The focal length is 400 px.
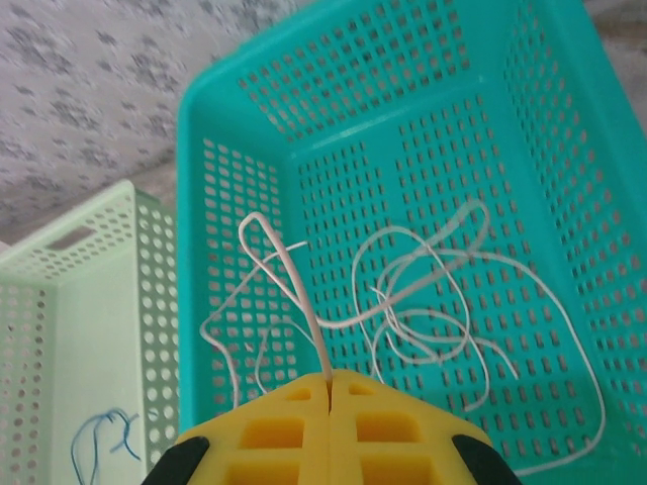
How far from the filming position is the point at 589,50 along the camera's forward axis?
17.9 centimetres

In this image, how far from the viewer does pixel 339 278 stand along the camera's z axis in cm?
32.3

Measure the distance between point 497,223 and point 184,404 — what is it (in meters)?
0.237

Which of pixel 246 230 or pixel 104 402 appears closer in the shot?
pixel 246 230

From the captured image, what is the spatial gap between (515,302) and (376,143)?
0.550ft

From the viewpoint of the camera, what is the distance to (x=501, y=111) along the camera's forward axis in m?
0.292

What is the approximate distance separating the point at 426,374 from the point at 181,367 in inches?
6.44

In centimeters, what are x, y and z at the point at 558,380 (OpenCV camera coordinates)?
(14.2, 8.4, 23.8)

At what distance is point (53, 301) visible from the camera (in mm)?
492

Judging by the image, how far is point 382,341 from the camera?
0.294 m

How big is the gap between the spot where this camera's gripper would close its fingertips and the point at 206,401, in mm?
177

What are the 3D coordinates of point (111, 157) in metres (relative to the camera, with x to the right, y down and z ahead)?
(-0.261, -0.105, 0.480)

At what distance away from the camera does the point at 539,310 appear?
0.823 ft

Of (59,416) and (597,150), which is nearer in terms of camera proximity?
(597,150)

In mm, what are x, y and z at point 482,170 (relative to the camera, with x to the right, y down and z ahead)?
(116, -54, 290)

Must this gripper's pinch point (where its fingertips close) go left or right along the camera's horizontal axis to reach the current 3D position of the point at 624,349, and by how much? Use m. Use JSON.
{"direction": "right", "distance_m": 0.146}

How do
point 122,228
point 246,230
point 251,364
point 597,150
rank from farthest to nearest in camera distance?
point 122,228, point 246,230, point 251,364, point 597,150

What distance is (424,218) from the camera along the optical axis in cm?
30.2

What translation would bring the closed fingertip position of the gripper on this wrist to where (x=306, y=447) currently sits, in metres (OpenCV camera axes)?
(-0.004, -0.004, -0.033)

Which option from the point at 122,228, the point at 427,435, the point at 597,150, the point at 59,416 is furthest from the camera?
the point at 59,416

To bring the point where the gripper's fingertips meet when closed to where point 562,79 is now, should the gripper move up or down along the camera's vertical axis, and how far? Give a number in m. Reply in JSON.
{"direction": "up", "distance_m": 0.118}

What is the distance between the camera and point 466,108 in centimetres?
30.9

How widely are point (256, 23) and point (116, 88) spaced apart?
6.08 inches

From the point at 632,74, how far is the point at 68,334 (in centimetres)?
60.3

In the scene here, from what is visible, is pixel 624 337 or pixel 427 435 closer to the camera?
pixel 427 435

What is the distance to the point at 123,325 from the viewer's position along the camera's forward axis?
43.1 centimetres

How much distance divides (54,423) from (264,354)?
0.329 metres
